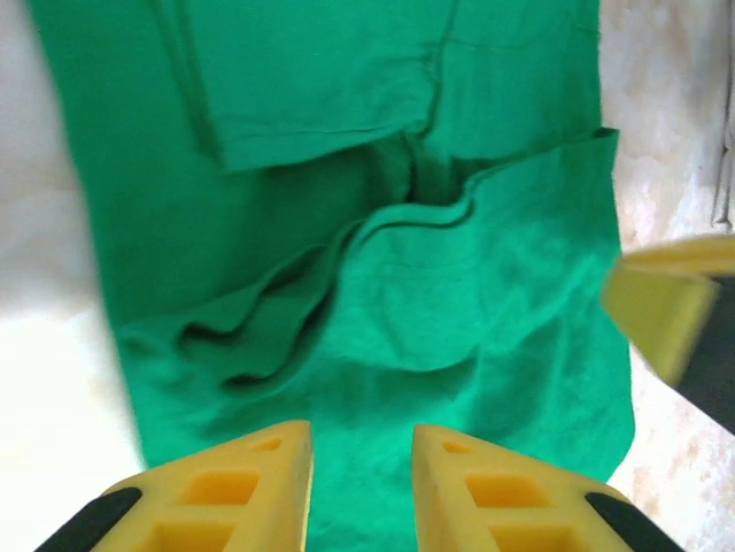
* **sensor-to-spot at pixel (x=549, y=533) distance:** 5.9 centimeters.
* **depth to the spot at pixel (x=134, y=209):** 12.4 centimeters.
* **estimated depth of the spot at pixel (x=315, y=432):** 14.3 centimeters.
* **the spot at pixel (x=168, y=271) observed depth:** 12.8 centimeters.
* **the spot at pixel (x=125, y=59) vs the spot at pixel (x=363, y=185) farther:** The spot at pixel (x=363, y=185).
* **the spot at pixel (x=194, y=175) depth from viewpoint:** 13.1 centimeters.
* **Distance (the spot at pixel (x=134, y=209), the spot at pixel (x=125, y=59)):** 4.0 centimeters.
* **real distance the spot at pixel (x=315, y=432) to the spot at pixel (x=363, y=185):** 8.3 centimeters.
